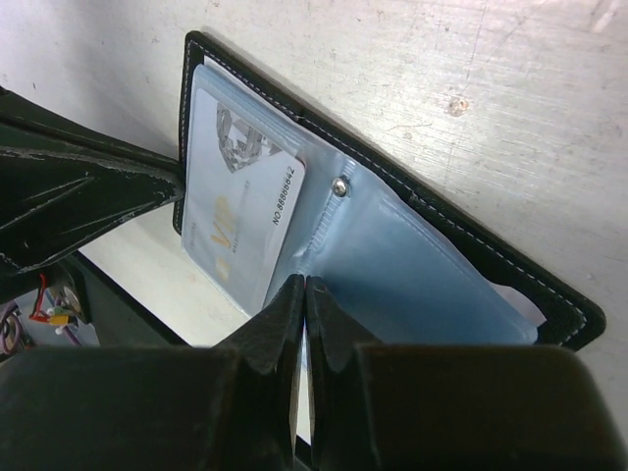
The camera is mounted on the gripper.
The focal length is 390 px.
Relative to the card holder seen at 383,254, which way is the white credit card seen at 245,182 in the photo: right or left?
left
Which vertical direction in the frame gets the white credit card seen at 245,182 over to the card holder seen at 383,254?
down
